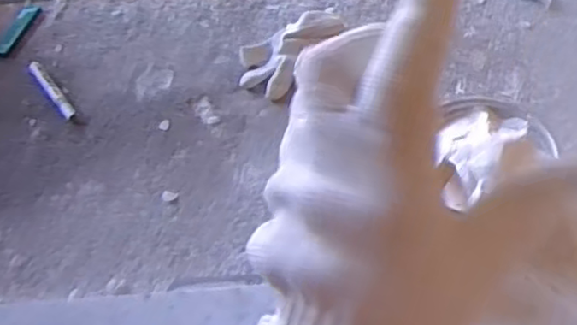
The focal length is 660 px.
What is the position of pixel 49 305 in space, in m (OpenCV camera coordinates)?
(-0.250, 0.149, 0.766)

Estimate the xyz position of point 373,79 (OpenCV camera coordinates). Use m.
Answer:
(0.030, -0.029, 0.225)

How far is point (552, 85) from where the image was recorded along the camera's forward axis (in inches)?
32.89

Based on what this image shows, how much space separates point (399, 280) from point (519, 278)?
1.317 ft

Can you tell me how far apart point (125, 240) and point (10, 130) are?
0.30 m

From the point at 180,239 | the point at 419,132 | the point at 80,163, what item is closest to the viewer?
the point at 419,132

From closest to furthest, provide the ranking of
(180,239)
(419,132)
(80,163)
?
(419,132), (180,239), (80,163)

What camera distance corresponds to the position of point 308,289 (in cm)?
23.9

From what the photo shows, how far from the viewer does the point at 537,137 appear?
0.62 meters

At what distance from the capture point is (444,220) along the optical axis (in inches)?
8.89

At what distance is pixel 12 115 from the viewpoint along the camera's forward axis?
997 millimetres

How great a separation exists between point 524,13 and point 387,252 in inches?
32.03

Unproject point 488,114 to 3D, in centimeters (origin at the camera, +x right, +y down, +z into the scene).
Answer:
(20.6, -5.0, 65.4)

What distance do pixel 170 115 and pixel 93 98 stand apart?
12.8 centimetres

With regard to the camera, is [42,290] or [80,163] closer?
[42,290]

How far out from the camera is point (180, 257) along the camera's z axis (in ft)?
2.51

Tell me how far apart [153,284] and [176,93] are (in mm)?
296

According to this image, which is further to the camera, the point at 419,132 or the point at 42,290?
the point at 42,290

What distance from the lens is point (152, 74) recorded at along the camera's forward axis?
3.212ft

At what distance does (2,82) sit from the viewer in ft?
3.39

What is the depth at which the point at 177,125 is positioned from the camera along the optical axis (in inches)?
35.85

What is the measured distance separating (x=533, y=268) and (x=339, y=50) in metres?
0.42
